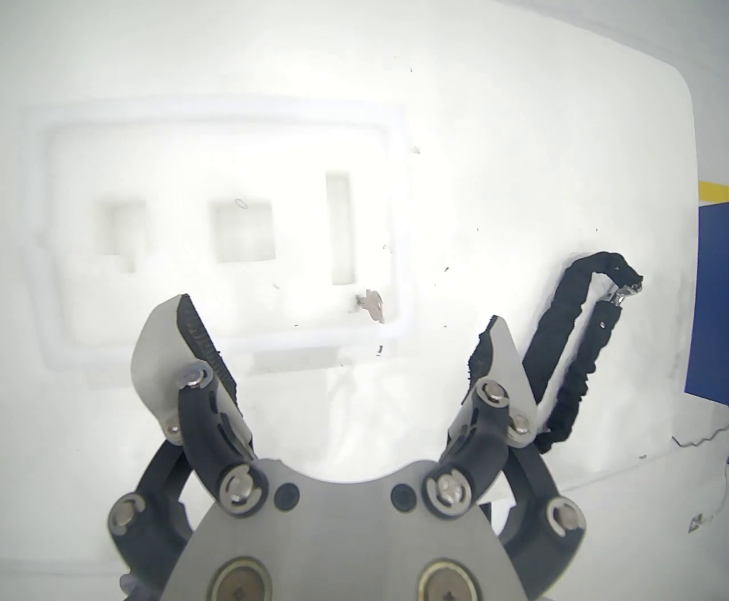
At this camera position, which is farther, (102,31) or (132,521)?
(102,31)

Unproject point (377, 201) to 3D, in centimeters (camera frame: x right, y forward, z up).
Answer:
(2.9, 27.0, 10.3)

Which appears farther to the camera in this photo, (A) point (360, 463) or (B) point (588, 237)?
(B) point (588, 237)

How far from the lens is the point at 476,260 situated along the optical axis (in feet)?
0.972

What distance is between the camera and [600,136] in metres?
0.314

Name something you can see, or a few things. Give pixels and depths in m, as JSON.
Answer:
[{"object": "foam tray", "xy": [402, 227], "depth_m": 0.277}]

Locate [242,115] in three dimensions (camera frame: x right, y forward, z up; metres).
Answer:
(-0.097, 0.241, 0.174)

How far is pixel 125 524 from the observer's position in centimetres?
6.3

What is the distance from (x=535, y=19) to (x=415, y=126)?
0.221m

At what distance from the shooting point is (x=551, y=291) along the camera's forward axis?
1.044 ft

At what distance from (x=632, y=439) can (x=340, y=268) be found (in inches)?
19.81

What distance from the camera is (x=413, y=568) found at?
48mm

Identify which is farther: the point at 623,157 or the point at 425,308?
the point at 623,157

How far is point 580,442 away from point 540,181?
0.346 m

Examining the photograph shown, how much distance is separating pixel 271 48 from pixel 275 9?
41 mm

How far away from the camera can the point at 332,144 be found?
10.11 inches

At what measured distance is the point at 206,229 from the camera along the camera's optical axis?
0.793ft

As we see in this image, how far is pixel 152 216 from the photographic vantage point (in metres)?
0.232
